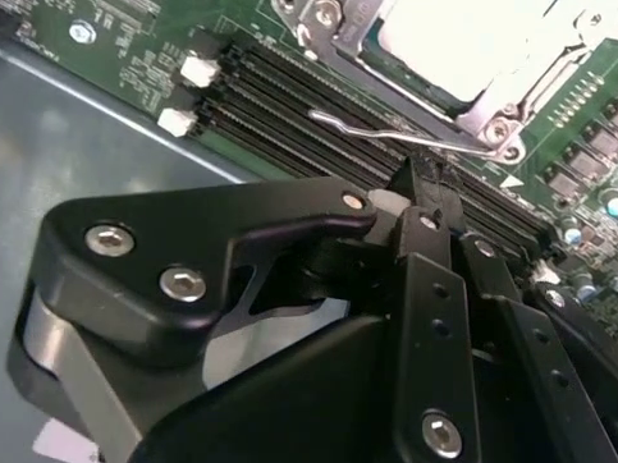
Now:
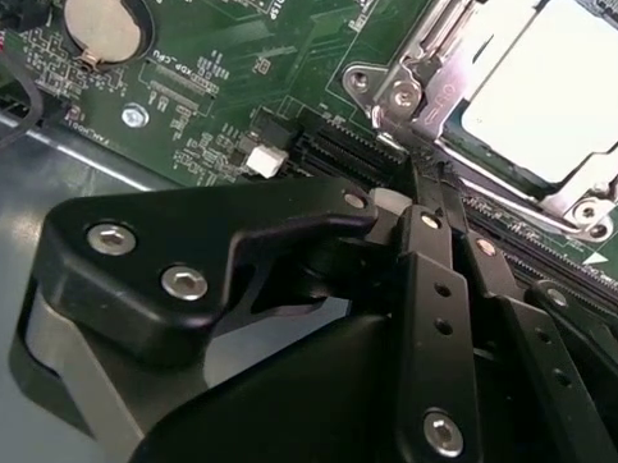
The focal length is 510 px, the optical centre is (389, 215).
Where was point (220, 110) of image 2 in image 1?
[161, 29]
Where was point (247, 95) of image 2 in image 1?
[185, 14]
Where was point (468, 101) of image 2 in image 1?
[383, 20]
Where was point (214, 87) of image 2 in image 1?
[155, 7]
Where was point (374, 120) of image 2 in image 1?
[300, 39]
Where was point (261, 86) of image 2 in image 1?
[198, 6]
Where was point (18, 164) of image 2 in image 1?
out of view
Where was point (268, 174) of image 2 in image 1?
[202, 84]
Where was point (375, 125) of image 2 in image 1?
[301, 44]
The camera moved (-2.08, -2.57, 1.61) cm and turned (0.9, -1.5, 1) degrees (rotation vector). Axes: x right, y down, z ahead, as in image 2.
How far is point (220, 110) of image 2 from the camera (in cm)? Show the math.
Match in image 1: (161, 29)
Lens distortion: small
Without the rotation = (161, 29) rotated by (-0.9, 1.5, -1) degrees = (175, 44)
Parallax in y = 44 - 110 = -66 px
Pixels from centre = 44 - 215 = -171 px
Depth = (focal length * move down - pixels from centre * move ahead) / parallax = (510 * (-2.57) - (-171) * 1.61) / (-66) = (-1310.7 - (-275.31)) / (-66) = -1035.39 / (-66) = 15.7 cm
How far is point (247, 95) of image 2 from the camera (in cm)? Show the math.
Match in image 1: (185, 14)
Lens distortion: small
Without the rotation = (185, 14) rotated by (-0.9, 1.5, -1) degrees = (198, 29)
Parallax in y = 29 - 95 = -66 px
Pixels from centre = 29 - 215 = -186 px
Depth = (focal length * move down - pixels from centre * move ahead) / parallax = (510 * (-2.57) - (-186) * 1.61) / (-66) = (-1310.7 - (-299.46)) / (-66) = -1011.24 / (-66) = 15.3 cm
